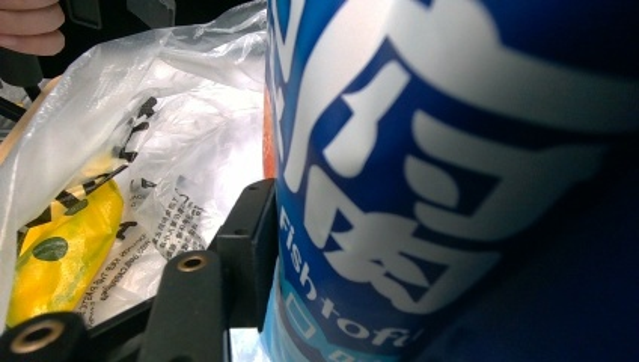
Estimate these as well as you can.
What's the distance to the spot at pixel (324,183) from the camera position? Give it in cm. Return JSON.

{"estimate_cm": 3.9}

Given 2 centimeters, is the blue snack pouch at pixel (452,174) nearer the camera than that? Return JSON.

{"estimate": false}

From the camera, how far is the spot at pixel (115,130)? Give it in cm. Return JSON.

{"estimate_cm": 15.2}

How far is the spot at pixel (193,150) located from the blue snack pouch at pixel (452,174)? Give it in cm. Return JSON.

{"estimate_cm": 19.3}

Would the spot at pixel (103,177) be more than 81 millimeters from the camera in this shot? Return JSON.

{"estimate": true}

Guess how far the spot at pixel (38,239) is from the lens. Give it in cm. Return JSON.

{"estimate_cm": 14.9}

